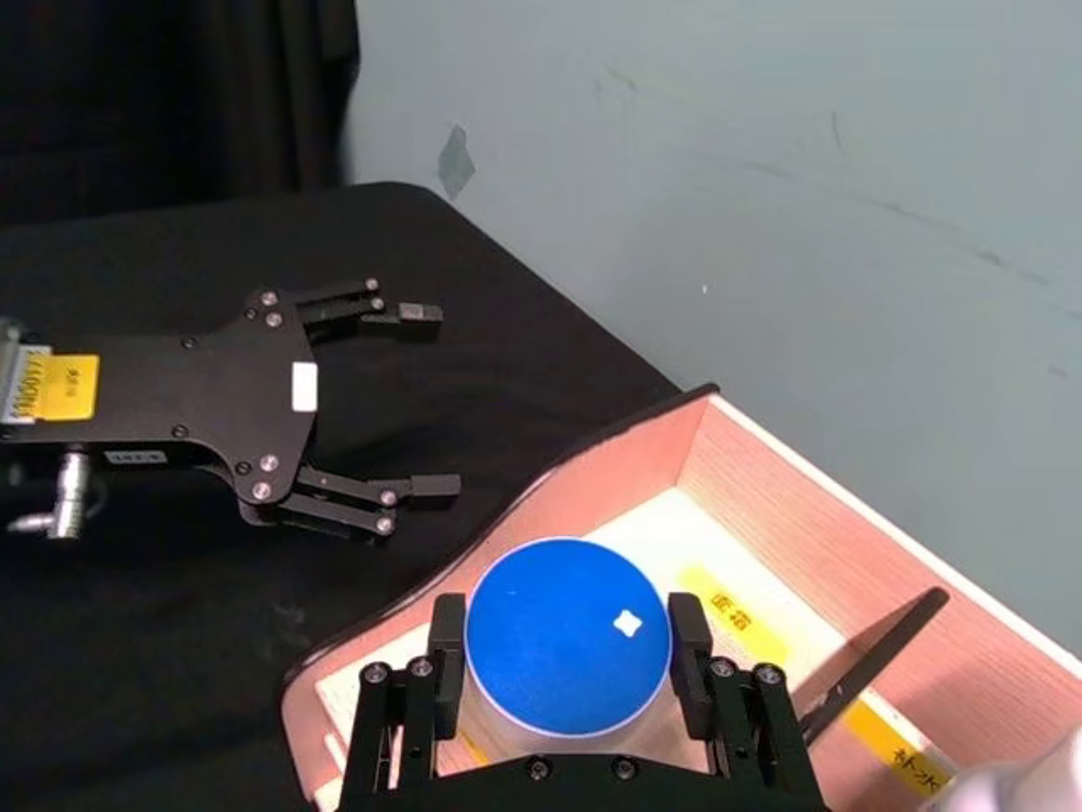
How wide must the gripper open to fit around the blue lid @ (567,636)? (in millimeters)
46 mm
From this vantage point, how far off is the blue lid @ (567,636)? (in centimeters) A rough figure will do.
15 cm
